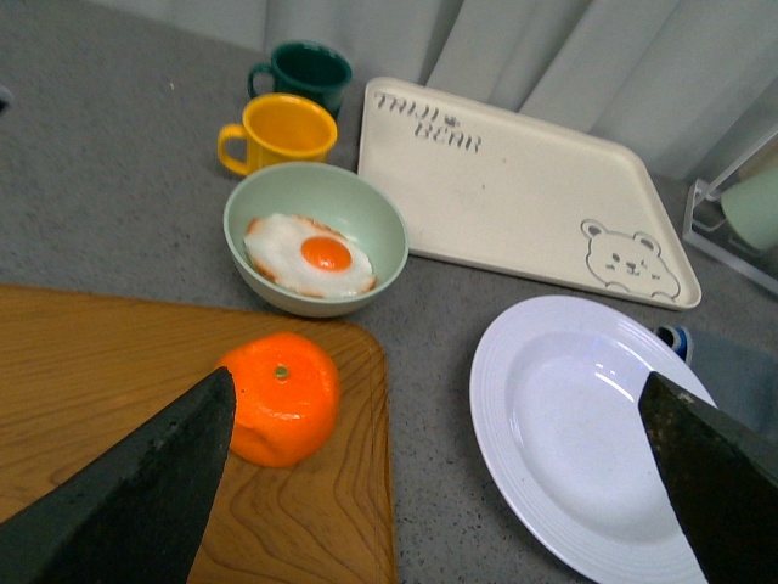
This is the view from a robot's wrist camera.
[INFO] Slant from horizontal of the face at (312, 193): 62 degrees
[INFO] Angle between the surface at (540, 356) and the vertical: 49 degrees
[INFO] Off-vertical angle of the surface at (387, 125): 89 degrees
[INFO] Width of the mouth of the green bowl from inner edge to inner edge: 0.129 m
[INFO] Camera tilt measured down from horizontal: 49 degrees
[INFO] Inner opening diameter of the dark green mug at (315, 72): 0.070 m
